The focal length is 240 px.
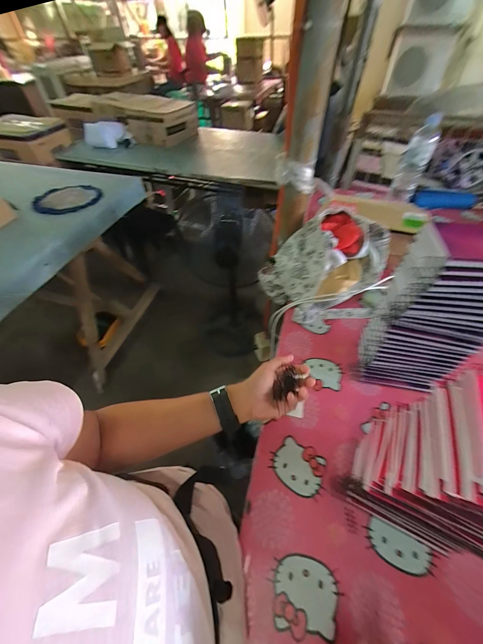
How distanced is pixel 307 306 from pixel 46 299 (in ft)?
5.582

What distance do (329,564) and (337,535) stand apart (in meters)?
0.034

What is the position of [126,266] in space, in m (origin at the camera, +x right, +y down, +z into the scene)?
(-0.644, -0.310, 1.381)

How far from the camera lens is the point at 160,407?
344 mm

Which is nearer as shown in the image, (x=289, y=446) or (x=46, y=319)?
(x=289, y=446)

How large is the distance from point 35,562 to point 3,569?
1.3 cm

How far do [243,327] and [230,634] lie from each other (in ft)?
4.534

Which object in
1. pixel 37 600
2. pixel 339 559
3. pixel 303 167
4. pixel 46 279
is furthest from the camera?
pixel 46 279

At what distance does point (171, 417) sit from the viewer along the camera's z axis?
330 millimetres

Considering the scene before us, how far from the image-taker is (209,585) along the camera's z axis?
0.746 feet

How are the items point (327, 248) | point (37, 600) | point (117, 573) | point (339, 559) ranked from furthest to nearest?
point (327, 248) > point (339, 559) > point (117, 573) > point (37, 600)

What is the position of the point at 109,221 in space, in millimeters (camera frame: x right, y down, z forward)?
(-535, -406, 1000)

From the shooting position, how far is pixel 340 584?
0.308m

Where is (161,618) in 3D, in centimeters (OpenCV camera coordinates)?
(-4.9, 18.3, 14.8)

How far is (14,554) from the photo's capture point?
12.1cm

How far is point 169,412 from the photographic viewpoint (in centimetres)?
33.5

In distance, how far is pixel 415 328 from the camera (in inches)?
14.49

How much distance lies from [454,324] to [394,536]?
309 millimetres

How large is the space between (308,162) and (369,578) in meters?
0.699

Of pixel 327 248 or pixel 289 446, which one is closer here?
pixel 289 446

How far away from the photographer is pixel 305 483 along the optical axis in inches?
14.96

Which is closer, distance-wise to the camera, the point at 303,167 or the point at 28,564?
the point at 28,564

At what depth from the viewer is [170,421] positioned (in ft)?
1.074
